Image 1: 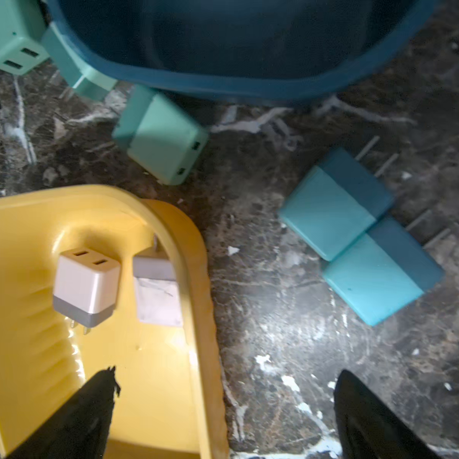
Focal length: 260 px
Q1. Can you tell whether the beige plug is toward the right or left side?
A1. left

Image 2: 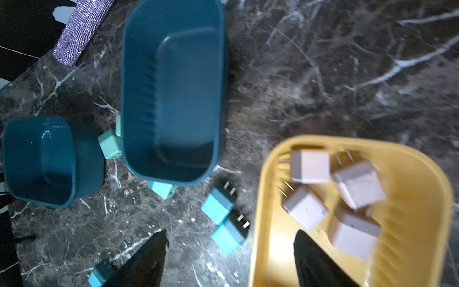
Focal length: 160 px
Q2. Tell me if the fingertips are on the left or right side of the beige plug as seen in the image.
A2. left

